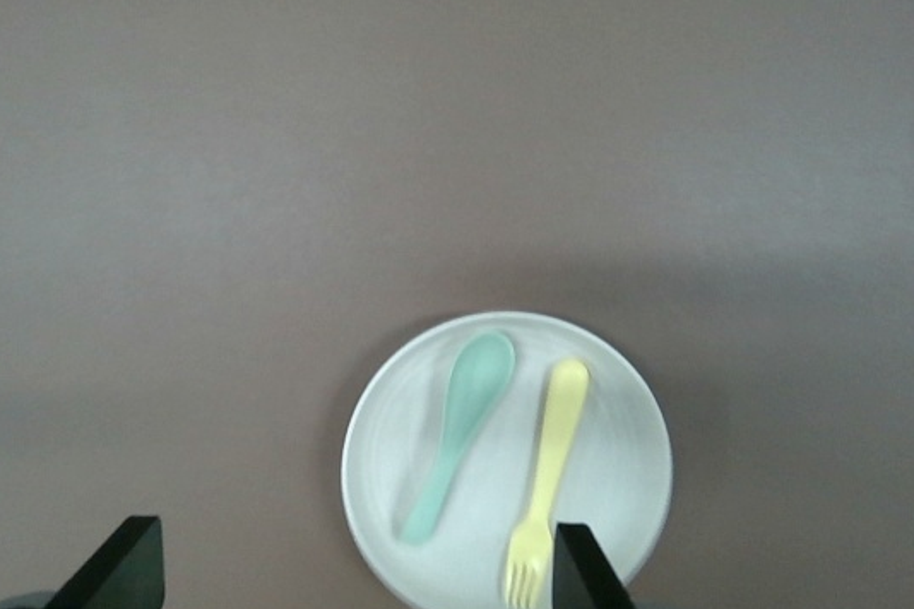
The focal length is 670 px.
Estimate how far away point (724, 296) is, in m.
0.41
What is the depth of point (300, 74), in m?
0.40
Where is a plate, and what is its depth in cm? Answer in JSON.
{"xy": [618, 476], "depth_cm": 41.8}
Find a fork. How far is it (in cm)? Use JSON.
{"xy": [569, 385], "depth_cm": 40.9}
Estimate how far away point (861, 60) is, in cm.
39.9
